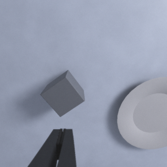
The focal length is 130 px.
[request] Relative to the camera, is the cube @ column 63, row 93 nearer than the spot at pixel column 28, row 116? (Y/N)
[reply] Y
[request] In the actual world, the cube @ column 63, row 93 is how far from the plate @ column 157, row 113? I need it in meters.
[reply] roughly 0.206 m
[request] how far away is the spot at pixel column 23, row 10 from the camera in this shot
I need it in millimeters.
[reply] Close to 208 mm.
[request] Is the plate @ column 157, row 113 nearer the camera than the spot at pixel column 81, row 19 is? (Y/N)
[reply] N
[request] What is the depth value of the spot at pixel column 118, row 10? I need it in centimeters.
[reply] Somewhere near 21.4 cm.
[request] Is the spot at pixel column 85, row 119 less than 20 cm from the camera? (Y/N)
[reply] N
